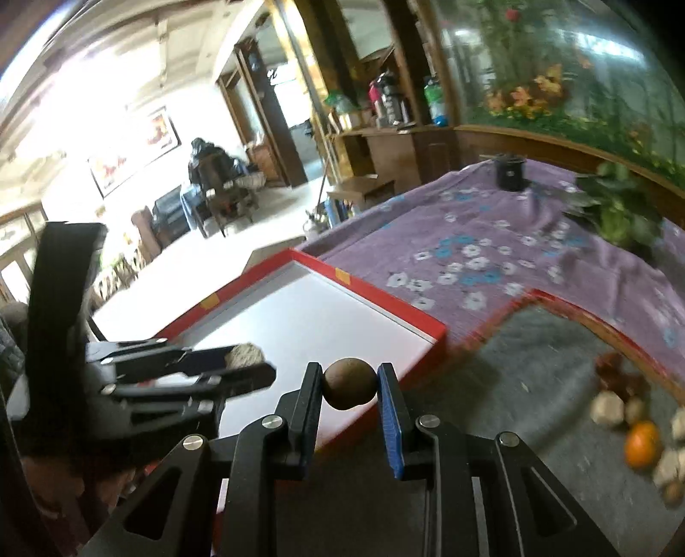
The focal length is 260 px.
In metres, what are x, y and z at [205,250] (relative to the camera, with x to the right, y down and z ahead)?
(-1.661, -0.648, 2.789)

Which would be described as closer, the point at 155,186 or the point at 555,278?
the point at 555,278

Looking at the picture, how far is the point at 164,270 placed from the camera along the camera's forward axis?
9.250 ft

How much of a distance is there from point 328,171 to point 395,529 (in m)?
2.461

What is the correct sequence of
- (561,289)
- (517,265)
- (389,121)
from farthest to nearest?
(389,121), (517,265), (561,289)

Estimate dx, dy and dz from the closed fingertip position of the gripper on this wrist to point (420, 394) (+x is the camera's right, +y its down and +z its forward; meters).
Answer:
(0.055, 0.031, 0.053)

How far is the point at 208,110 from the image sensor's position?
10.940 feet

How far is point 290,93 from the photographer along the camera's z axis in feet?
10.466

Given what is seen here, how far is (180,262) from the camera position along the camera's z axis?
109.98 inches

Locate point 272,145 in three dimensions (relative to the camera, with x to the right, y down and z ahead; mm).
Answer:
(-1043, -2294, 3215)

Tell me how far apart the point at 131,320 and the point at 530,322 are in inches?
121.75

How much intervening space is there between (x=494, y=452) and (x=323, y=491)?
0.434ft

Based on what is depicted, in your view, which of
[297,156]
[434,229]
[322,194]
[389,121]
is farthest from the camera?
[297,156]

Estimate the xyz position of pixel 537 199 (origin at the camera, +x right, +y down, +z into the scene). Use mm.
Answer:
(338, -185, 344)

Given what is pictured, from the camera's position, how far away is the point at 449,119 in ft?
3.598

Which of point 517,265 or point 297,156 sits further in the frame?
point 297,156

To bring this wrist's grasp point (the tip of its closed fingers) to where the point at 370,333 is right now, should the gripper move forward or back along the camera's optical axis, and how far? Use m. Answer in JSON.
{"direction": "forward", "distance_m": 0.112}

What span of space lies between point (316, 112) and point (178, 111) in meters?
3.555

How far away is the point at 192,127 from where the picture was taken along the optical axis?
3.336 metres

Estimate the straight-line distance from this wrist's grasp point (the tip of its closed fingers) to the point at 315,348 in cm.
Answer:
11.7

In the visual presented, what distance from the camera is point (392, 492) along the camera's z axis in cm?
13.5

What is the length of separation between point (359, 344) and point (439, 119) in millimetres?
1480

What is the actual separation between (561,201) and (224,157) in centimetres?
319.8

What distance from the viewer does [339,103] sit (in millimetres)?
1521

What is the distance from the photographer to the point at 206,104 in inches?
128.26

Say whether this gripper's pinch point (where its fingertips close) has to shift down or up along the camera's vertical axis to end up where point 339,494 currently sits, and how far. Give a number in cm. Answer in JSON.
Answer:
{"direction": "down", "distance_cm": 8.9}

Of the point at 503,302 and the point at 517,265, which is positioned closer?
the point at 503,302
